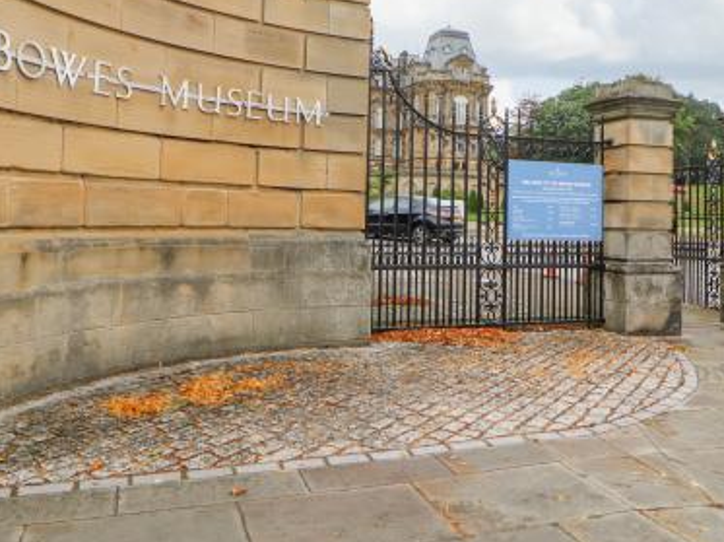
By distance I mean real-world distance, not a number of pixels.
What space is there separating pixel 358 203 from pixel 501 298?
266cm

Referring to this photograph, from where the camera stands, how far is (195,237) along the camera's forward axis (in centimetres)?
739

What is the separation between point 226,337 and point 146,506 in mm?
3703

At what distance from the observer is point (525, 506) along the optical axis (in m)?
3.99

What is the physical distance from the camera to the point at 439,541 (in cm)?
360

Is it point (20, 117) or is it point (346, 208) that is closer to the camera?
point (20, 117)

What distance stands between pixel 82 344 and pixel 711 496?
16.8ft

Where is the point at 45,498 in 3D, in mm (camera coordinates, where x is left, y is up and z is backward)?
(1690, -1205, -4115)

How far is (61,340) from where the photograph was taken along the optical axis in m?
6.35

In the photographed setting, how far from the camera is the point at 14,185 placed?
19.1 feet

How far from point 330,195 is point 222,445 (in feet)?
12.7

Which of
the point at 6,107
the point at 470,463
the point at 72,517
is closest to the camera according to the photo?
the point at 72,517

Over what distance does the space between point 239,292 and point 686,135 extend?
68.4m

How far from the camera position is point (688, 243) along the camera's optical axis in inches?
502

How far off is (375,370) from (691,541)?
3.98 m

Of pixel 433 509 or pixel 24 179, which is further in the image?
pixel 24 179

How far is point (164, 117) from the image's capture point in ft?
23.1

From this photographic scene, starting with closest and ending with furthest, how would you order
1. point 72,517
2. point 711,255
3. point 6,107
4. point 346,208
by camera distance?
1. point 72,517
2. point 6,107
3. point 346,208
4. point 711,255

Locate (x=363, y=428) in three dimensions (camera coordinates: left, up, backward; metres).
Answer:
(-0.03, -1.13, -5.35)

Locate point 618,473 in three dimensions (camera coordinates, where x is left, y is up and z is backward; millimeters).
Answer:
(-1608, -1248, -4462)

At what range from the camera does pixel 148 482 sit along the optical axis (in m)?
4.34

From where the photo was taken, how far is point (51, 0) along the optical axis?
19.7ft

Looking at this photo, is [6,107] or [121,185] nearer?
[6,107]
